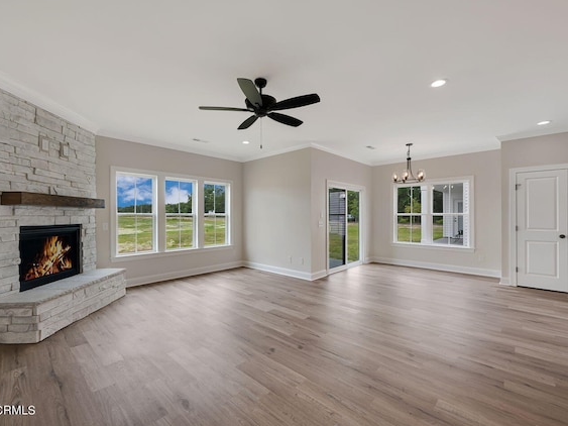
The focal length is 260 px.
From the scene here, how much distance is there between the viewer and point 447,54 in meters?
2.50

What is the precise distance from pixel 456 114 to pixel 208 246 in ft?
17.4

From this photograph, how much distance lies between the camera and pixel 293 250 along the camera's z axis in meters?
5.80

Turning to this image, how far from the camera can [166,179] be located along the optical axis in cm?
546

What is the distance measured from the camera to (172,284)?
5042 mm

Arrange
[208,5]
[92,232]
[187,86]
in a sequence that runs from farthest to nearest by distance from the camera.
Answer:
[92,232] > [187,86] > [208,5]

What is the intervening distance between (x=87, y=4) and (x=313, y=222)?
4.57 metres

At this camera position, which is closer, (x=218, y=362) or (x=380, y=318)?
(x=218, y=362)

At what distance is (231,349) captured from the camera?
265cm

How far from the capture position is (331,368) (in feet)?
7.77

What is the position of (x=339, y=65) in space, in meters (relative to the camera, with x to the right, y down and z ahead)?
(0.53, -1.44, 2.63)

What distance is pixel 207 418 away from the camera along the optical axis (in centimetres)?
174

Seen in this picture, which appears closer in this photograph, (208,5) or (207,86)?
(208,5)

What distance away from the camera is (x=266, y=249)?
20.7 ft

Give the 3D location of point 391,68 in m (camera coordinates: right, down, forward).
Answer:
(1.07, -1.44, 2.71)

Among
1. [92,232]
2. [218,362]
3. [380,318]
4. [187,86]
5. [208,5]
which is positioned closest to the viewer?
[208,5]

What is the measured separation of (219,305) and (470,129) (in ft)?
16.9

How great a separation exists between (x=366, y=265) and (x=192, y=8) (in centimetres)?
662

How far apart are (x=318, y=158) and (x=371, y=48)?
330 cm

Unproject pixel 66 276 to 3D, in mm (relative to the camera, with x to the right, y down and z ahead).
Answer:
(-3209, 929, 3700)

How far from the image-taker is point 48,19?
1.92m

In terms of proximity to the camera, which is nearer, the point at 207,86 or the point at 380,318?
the point at 207,86

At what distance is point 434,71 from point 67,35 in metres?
3.39
